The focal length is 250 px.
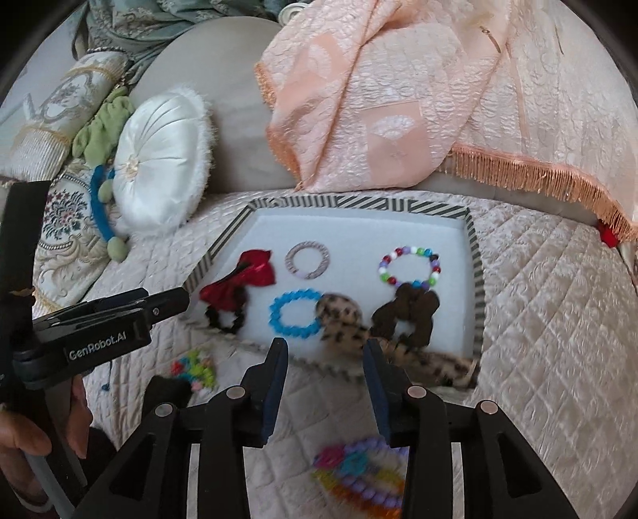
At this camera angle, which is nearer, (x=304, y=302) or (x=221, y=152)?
(x=304, y=302)

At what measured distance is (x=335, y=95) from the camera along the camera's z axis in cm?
29.7

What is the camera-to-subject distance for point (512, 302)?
0.203m

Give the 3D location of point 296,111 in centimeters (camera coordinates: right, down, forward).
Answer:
(-4.0, -27.7, 32.6)

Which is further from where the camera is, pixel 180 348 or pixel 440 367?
pixel 180 348

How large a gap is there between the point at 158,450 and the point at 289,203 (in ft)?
1.177

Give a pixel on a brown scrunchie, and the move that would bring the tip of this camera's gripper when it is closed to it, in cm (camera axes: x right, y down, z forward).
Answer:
(411,313), offset (7.6, -1.0, 7.1)

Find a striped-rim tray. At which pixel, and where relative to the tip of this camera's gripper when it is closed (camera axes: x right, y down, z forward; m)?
(359,203), offset (0.051, -0.145, 0.189)

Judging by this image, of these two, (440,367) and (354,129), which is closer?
(440,367)

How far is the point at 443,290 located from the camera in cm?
23.4

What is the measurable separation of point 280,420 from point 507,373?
0.678ft

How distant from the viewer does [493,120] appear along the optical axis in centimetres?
22.0

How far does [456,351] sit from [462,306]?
0.165 ft

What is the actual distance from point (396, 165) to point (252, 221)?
0.806 feet

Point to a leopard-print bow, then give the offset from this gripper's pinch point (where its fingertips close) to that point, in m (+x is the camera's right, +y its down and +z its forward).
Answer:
(343, 319), offset (0.017, -0.008, 0.063)

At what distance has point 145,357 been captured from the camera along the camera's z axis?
26.3 cm

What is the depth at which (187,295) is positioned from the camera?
16.6cm

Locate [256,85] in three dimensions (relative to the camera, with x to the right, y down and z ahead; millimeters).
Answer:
(-128, -394, 362)

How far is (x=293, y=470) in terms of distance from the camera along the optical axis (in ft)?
0.507

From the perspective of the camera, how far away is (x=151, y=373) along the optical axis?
241mm
